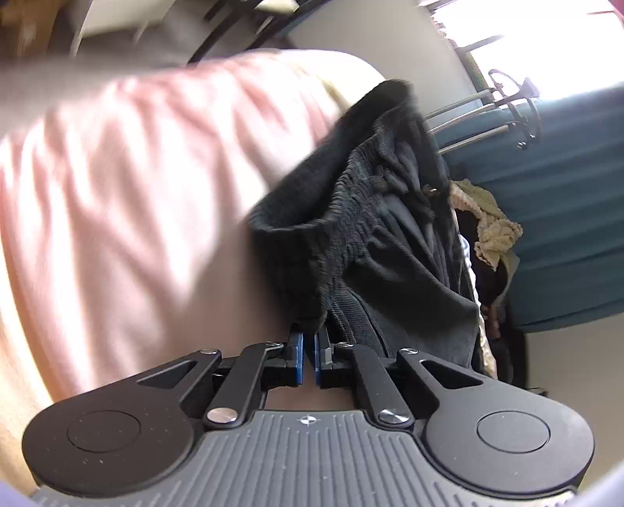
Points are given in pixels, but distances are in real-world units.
[INFO] the point at (518,204) → the point at (262,85) length: 66.8 inches
[INFO] the point at (327,27) distance to camera: 50.5 inches
[INFO] measured depth of the point at (258,142): 7.6 inches
[INFO] depth reading for the point at (440,47): 43.5 inches
[INFO] extra depth of the point at (419,55) over the point at (262,85): 37.8 inches
[INFO] the point at (518,204) depth value: 53.0 inches
[INFO] lens-to-point at (524,406) distance: 2.0 inches
